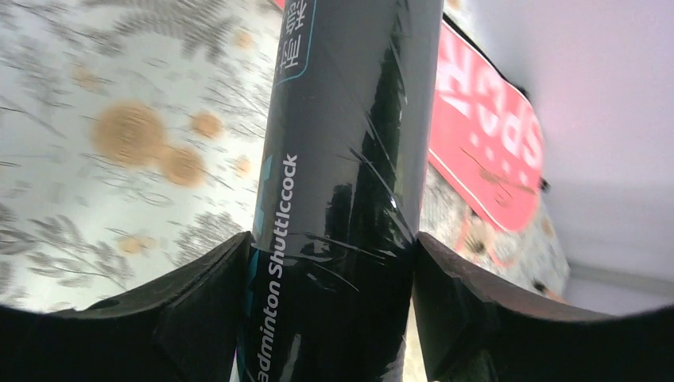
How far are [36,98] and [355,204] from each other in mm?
224

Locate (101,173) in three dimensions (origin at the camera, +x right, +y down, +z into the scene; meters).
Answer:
(-0.162, -0.014, 0.231)

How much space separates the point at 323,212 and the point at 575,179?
0.787 m

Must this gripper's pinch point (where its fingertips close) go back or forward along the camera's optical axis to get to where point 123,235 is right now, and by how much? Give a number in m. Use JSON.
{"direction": "forward", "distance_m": 0.093}

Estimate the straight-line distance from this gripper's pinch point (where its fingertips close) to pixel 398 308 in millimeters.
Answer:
44

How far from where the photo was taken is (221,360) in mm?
109

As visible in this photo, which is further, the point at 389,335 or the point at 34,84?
the point at 34,84

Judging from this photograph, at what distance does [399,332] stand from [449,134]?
0.377m

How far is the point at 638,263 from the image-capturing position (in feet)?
2.689

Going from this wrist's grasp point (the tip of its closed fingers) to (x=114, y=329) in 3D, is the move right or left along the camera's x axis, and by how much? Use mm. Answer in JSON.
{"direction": "left", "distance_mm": 36}

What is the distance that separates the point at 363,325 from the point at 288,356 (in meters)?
0.025

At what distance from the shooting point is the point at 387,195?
11.2cm

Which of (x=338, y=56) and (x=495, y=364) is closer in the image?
(x=495, y=364)

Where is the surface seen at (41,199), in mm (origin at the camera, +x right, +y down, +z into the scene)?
(-186, 3, 212)

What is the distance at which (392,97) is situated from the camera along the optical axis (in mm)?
114

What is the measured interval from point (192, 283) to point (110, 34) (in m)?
0.226

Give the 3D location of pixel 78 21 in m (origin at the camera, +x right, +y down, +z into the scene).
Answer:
(-0.168, -0.111, 0.218)

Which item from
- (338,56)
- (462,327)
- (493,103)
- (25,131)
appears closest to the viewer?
(462,327)

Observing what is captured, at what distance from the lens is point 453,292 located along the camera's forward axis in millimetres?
97

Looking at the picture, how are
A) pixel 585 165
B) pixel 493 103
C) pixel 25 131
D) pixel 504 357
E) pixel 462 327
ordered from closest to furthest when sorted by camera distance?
pixel 504 357
pixel 462 327
pixel 25 131
pixel 493 103
pixel 585 165

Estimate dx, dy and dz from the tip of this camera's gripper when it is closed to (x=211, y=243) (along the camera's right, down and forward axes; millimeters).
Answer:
(-104, 22, 135)

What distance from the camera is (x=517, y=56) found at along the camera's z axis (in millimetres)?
572

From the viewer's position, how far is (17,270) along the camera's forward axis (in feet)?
0.678

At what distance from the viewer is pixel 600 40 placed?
0.488 m

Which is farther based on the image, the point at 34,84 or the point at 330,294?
the point at 34,84

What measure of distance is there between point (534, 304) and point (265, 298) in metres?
0.077

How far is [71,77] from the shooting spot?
0.714ft
